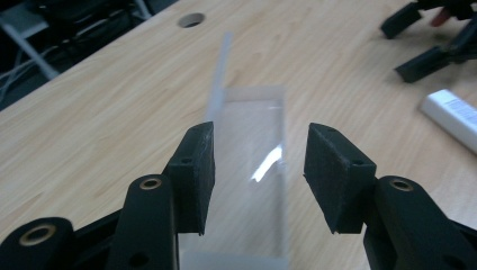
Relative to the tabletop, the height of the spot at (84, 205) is 0 cm.
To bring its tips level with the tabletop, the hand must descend 10 cm.
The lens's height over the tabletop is 20 cm.
